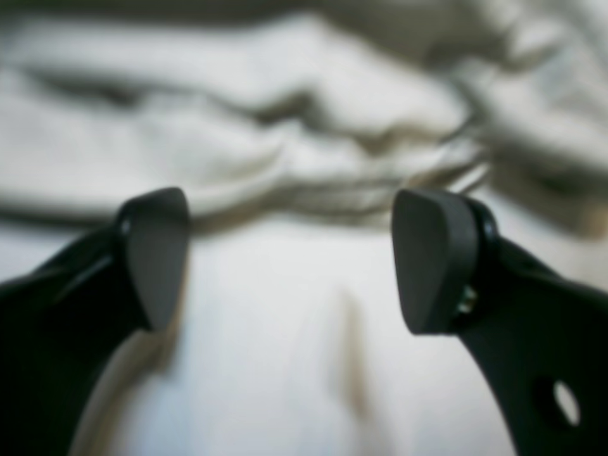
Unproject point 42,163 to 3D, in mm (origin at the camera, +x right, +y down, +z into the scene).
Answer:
(-82, -20, 105)

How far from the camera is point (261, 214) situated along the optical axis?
5.42 inches

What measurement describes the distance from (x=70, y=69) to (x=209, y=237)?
0.236 feet

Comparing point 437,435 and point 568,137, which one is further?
point 568,137

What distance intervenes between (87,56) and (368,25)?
0.420 feet

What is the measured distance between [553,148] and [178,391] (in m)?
0.253

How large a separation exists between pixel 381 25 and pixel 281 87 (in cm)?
7.1

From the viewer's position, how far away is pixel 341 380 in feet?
0.483

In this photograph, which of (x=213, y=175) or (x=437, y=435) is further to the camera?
(x=437, y=435)

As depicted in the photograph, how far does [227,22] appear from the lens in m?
0.140

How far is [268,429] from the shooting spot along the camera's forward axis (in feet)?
0.427

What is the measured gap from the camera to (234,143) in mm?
135

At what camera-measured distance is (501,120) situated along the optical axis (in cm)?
20.7

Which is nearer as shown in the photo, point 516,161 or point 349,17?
point 349,17

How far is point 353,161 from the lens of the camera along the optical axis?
162 mm

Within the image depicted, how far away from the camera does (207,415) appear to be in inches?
4.74

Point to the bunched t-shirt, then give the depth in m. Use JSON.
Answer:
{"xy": [236, 145], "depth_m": 0.136}

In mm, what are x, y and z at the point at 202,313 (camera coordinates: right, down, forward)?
(-37, 31, 123)
